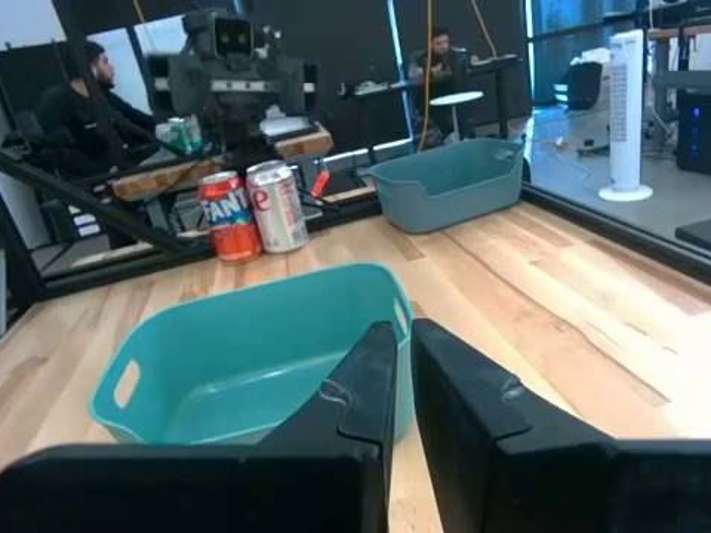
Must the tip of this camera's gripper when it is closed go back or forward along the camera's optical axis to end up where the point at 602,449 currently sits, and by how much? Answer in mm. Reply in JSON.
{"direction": "back", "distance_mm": 72}

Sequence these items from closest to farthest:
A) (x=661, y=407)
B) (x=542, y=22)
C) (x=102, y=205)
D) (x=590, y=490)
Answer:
(x=590, y=490) < (x=661, y=407) < (x=102, y=205) < (x=542, y=22)

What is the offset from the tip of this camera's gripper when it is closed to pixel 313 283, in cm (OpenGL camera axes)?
(-4.9, 0.4, -29.4)

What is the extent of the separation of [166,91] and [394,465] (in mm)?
428

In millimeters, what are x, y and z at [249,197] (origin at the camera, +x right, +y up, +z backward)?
(-149, 97, -684)

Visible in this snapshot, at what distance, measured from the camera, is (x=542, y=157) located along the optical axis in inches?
143.99

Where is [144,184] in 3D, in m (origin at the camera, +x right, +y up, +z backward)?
(-0.784, 0.306, -1.806)

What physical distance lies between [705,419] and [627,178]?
2.893 m

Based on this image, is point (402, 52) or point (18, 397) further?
point (402, 52)

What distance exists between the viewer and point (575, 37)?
396.9cm

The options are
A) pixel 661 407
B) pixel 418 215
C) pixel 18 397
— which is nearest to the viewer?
pixel 661 407

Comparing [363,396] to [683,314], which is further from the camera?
[683,314]

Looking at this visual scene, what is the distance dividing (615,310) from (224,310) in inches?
13.03

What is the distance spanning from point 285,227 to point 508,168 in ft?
1.140

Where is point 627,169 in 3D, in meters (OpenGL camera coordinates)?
(1.581, 0.565, -2.729)

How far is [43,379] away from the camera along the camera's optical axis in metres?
0.500

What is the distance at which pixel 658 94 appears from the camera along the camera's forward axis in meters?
3.066

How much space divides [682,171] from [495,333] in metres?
3.191

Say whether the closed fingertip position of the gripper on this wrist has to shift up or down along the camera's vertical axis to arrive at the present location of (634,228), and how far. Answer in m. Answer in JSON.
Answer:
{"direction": "up", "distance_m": 0.059}

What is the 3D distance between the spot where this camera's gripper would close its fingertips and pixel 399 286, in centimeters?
24.3

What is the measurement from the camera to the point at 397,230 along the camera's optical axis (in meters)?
0.697

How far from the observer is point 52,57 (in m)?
3.981

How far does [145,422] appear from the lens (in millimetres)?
335

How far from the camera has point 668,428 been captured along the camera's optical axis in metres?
0.280

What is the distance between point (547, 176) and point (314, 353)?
322.5 cm

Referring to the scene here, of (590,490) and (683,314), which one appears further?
(683,314)

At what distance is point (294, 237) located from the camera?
696mm
